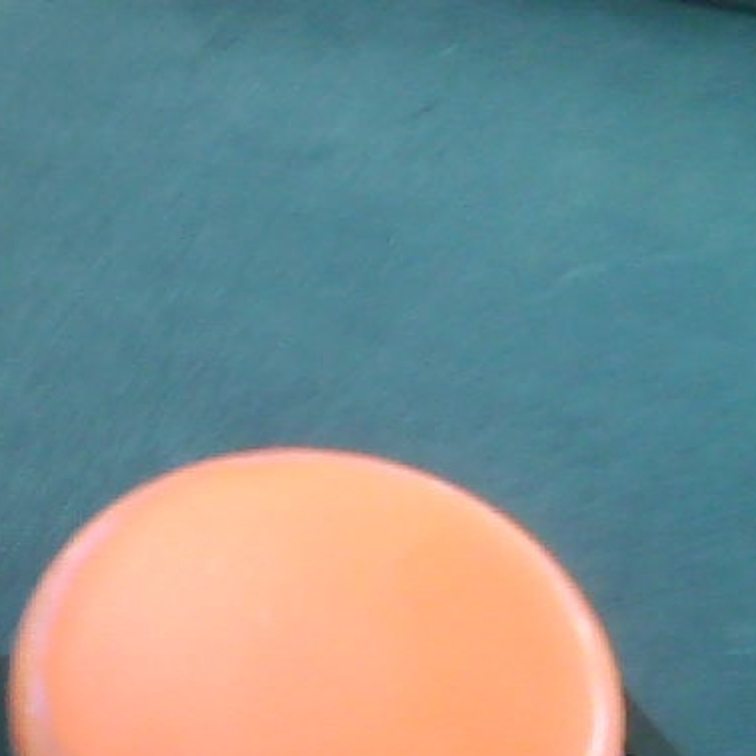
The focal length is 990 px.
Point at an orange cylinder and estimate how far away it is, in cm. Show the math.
Pixel: (316, 707)
Edges: (10, 703), (621, 703)
Apparent span = 621 - 10 = 611 px
Actual span: about 4.5 cm
Distance = focal length * actual span / apparent span = 990 * 4.5 / 611 = 7.3 cm
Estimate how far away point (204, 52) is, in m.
0.37
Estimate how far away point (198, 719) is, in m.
0.07
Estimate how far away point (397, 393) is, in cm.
24.2
